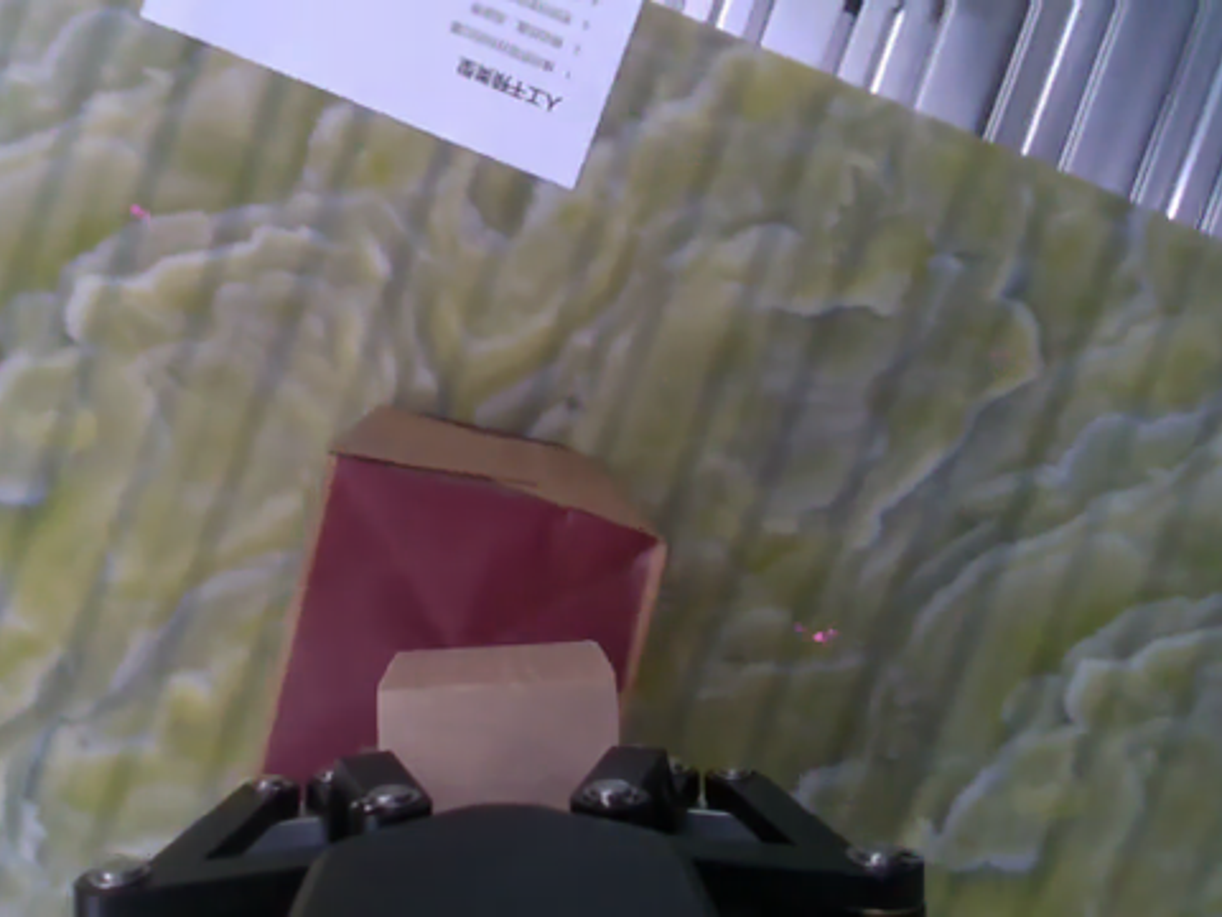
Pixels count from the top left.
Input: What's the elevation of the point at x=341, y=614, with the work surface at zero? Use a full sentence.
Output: Relative to the work surface, the height of the point at x=341, y=614 is 21.8 centimetres.
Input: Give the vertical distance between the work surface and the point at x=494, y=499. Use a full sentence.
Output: Relative to the work surface, the height of the point at x=494, y=499 is 21.8 centimetres.
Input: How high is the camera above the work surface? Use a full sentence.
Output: The camera is 53.2 centimetres above the work surface.
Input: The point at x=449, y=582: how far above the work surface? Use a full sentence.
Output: Measured up from the work surface, the point at x=449, y=582 is at 21.7 centimetres.
